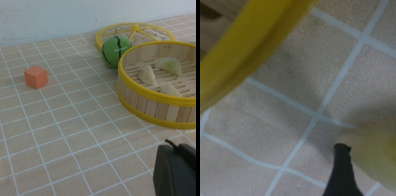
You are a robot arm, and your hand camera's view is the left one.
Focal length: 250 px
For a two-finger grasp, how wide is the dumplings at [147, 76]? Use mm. ~29 mm
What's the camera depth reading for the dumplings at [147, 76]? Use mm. ~502 mm
